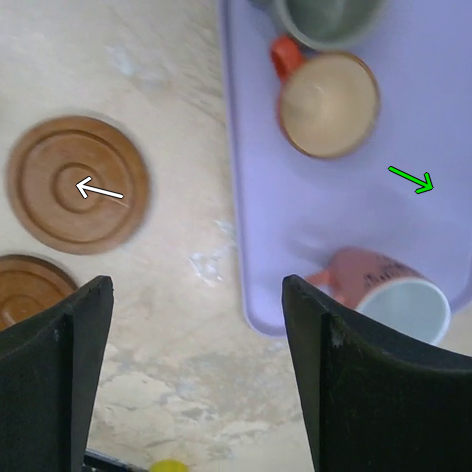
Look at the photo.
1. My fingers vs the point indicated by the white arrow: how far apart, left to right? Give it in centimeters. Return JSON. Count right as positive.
{"right_cm": -9.5}
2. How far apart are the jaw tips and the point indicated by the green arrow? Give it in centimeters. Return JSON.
{"value_cm": 26.9}
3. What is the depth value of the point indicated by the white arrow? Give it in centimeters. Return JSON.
{"value_cm": 30.3}
